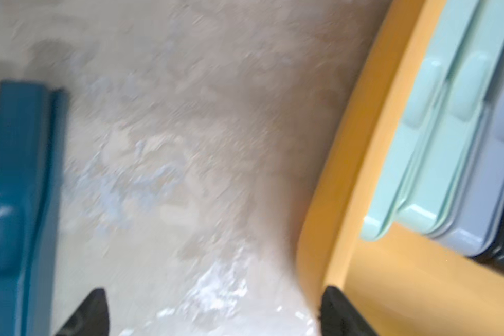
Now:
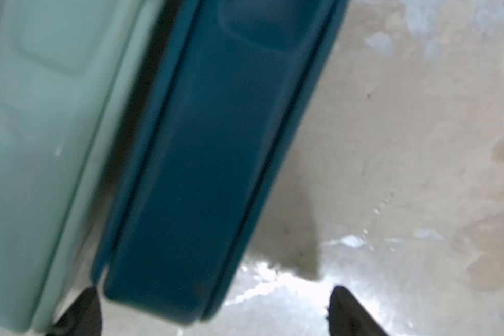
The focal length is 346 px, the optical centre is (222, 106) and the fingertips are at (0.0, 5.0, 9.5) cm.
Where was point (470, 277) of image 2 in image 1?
[197, 328]
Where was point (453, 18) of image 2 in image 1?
[130, 206]
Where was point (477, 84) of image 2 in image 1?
[154, 230]
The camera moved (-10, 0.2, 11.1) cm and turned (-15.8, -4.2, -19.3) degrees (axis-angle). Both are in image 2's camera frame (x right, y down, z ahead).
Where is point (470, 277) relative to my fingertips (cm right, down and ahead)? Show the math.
Same point in image 1: (197, 328)
Lens distortion: small
Corrected for the turn = (197, 328) rotated by (15.8, 4.2, 19.3) degrees = (175, 198)
Parallax in x = 175 - 470 = -295 px
Pixels from centre = 175 - 222 = -47 px
Depth = (focal length × move right - pixels from centre × move ahead) / parallax = (346 × (-10) - (-47) × 11.1) / (-295) = (-3460 - (-521.7)) / (-295) = -2938.3 / (-295) = 10.0 cm
Right of the camera ≈ 7.2 cm
Down from the camera ≈ 4.6 cm
From the fingertips = (right, down, depth) - fingertips = (7.2, 4.6, 10.0) - (0.0, 5.0, 9.5) = (7.2, -0.4, 0.5) cm
Between the fingers? no
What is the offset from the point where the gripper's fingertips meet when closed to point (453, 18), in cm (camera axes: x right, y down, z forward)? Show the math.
Same point in image 1: (130, 206)
Lens distortion: small
Corrected for the turn = (130, 206) rotated by (15.8, 4.2, 19.3) degrees = (148, 79)
Parallax in x = 148 - 453 = -305 px
Pixels from centre = 148 - 222 = -74 px
Depth = (focal length × move right - pixels from centre × move ahead) / parallax = (346 × (-10) - (-74) × 11.1) / (-305) = (-3460 - (-821.4)) / (-305) = -2638.6 / (-305) = 8.7 cm
Right of the camera = (x - centre x) × depth / focal length = (453 - 222) × 8.7 / 346 = 5.8 cm
Down from the camera = (y - centre y) × depth / focal length = (18 - 106) × 8.7 / 346 = -2.2 cm
From the fingertips = (right, down, depth) - fingertips = (5.8, -2.2, 8.7) - (0.0, 5.0, 9.5) = (5.8, -7.2, -0.8) cm
Between the fingers? no
